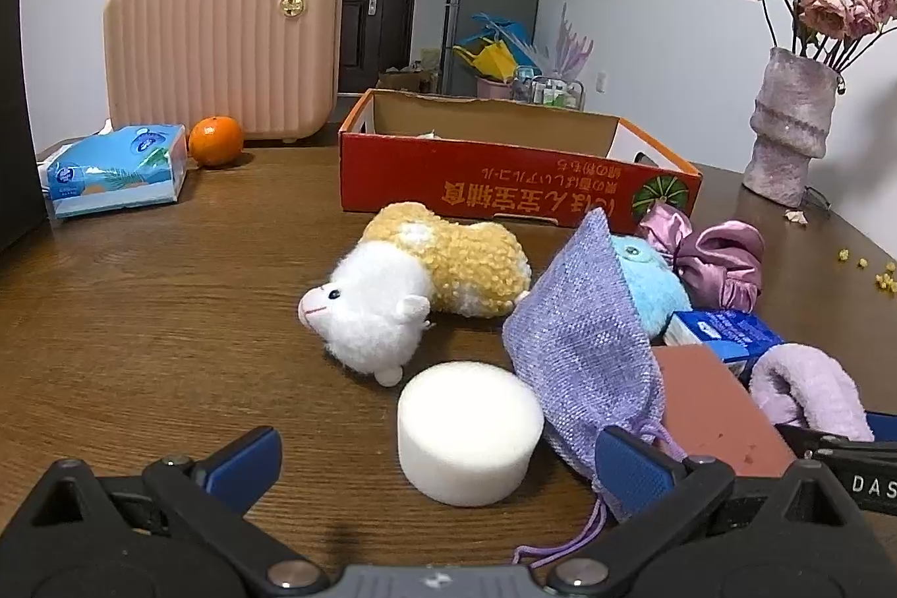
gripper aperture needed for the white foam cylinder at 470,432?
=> 2 inches
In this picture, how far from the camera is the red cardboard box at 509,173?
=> 16 inches
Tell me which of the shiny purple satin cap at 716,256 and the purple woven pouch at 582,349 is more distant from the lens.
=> the shiny purple satin cap
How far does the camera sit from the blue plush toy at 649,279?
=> 12 inches
